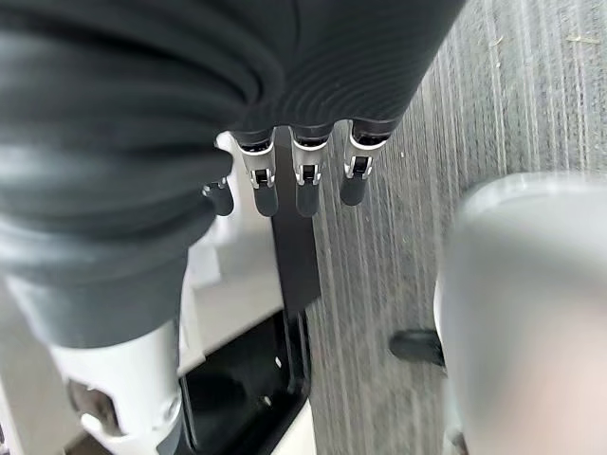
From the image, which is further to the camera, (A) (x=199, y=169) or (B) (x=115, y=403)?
(B) (x=115, y=403)

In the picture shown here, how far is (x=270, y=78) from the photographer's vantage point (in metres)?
0.064

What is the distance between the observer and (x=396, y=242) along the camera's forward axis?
2.030 feet

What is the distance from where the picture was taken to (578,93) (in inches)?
17.41

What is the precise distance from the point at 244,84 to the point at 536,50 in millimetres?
619

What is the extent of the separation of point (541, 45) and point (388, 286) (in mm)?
479

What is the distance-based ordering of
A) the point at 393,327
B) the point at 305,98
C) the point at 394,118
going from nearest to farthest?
the point at 305,98 → the point at 394,118 → the point at 393,327

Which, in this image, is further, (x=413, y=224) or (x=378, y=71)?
(x=413, y=224)

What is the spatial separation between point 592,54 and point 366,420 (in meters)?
0.828

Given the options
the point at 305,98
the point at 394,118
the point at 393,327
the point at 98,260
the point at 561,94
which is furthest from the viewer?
the point at 393,327

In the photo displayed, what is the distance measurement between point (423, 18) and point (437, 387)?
72.9 centimetres

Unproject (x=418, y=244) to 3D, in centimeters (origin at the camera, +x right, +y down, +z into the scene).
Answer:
(25.8, 0.3, 59.6)

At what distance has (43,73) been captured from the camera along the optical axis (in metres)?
0.042

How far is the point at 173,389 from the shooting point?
3.67 inches

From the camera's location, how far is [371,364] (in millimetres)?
708

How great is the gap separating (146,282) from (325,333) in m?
0.738

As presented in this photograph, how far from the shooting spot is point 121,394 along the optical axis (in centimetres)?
8.3

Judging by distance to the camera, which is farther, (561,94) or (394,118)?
(561,94)

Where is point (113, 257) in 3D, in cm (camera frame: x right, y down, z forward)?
(-3.3, 0.3, 5.6)

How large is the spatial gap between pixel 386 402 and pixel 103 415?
754mm

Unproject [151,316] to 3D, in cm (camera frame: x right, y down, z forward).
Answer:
(-3.2, 1.7, 7.0)

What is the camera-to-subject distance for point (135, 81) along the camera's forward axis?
4.6 centimetres

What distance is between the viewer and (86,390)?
0.268 feet
